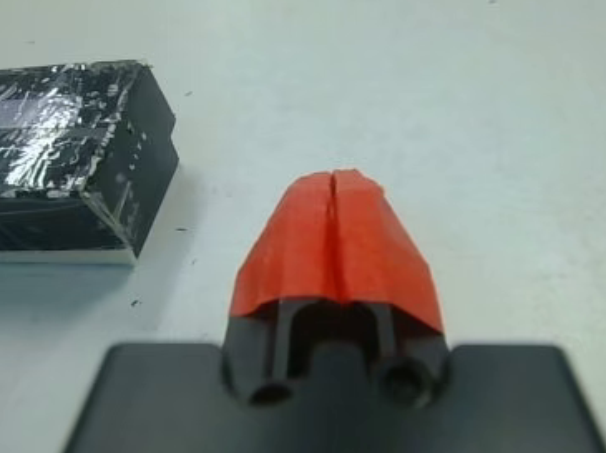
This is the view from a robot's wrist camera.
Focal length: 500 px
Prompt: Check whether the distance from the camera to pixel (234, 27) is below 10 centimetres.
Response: nope

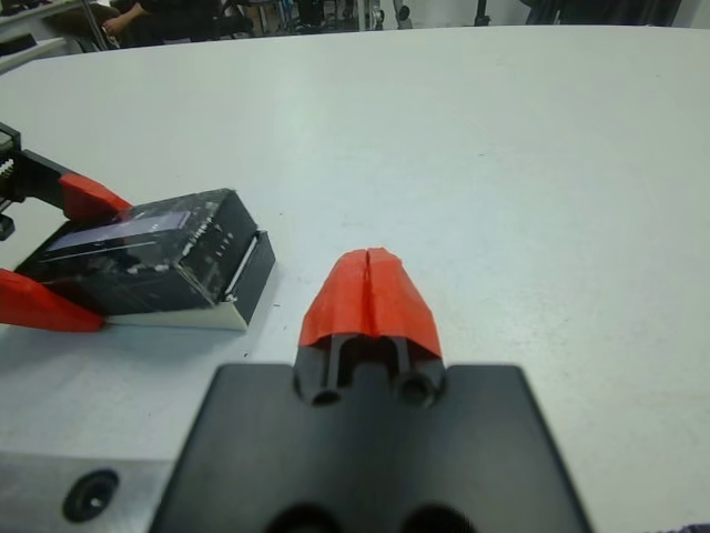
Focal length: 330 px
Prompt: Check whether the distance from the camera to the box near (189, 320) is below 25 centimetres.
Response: yep

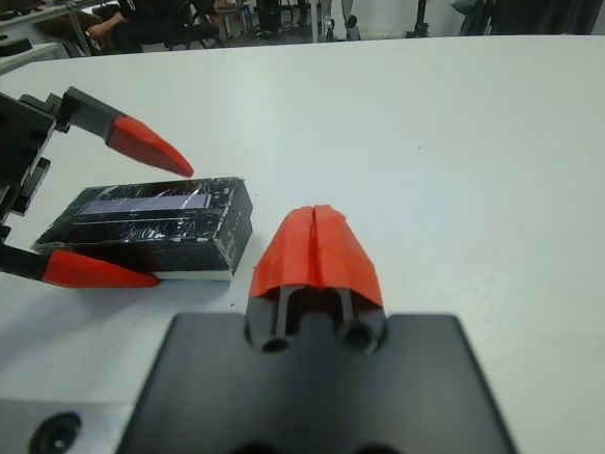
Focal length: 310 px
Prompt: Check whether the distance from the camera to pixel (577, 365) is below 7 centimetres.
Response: nope

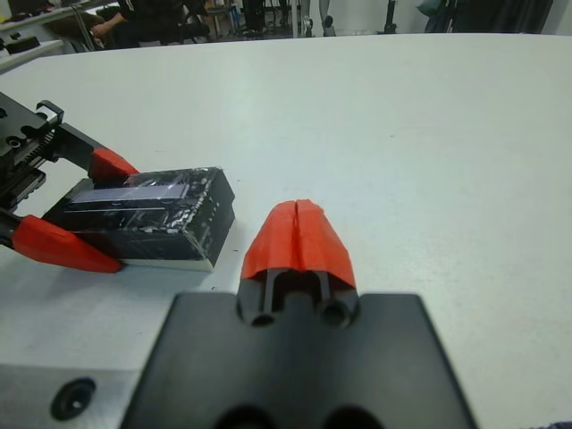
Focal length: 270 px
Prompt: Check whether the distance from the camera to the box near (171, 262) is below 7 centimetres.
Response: nope

